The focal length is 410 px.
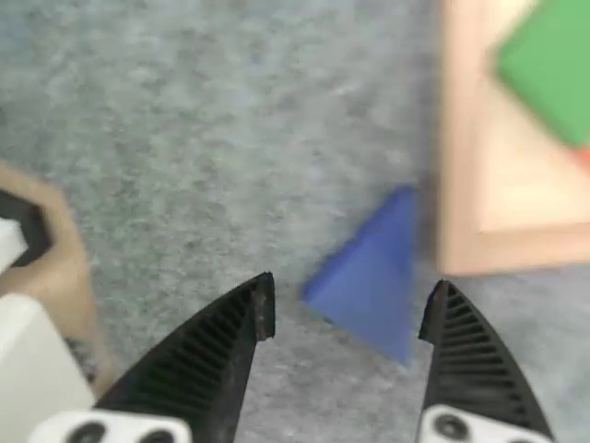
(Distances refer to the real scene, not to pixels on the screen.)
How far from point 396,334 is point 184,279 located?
0.243 ft

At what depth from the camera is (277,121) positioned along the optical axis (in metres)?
0.118

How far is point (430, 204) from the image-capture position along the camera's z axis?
0.131 meters

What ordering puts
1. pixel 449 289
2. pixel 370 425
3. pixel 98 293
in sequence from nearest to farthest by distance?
pixel 449 289 → pixel 98 293 → pixel 370 425

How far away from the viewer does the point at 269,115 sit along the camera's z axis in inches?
4.60

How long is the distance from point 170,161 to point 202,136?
0.040ft

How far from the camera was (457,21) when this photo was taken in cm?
10.7

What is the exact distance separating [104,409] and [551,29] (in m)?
0.134

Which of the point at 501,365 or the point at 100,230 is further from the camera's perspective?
the point at 100,230

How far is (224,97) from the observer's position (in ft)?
0.374

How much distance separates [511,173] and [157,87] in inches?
4.17

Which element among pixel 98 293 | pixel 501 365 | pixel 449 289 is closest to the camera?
pixel 501 365

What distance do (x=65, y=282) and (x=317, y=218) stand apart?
0.083m

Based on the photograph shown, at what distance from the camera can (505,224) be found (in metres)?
0.132

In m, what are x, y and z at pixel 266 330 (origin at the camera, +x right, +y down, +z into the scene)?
(-0.010, 0.031, 0.119)

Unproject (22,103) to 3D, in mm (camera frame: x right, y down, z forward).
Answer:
(-75, -32, 112)

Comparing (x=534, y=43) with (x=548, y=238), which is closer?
(x=534, y=43)

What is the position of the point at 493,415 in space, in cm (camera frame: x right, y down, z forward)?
(3.6, 3.6, 7.8)

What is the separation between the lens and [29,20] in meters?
0.103

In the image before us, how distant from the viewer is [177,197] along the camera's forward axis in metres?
0.125

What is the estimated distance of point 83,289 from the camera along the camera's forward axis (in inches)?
5.33

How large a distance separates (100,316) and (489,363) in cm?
11.9

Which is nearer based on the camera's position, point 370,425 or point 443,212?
point 443,212
